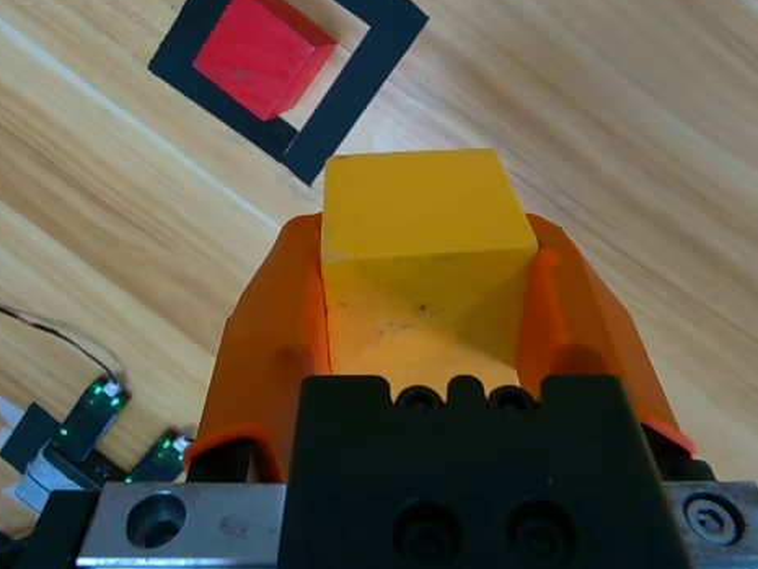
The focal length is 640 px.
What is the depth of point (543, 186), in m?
0.305
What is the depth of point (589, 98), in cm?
29.0
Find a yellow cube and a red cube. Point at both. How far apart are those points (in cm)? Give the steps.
Yellow cube: pixel (427, 237), depth ≈ 12.8 cm
Red cube: pixel (264, 52), depth ≈ 25.6 cm
Offset in the image plane ≈ 8.8 cm
Depth offset = 25.6 − 12.8 = 12.8 cm
Total distance = √(offset in the image plane² + depth offset²) = √(8.8² + 12.8²) = 15.5 cm
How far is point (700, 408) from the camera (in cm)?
32.4
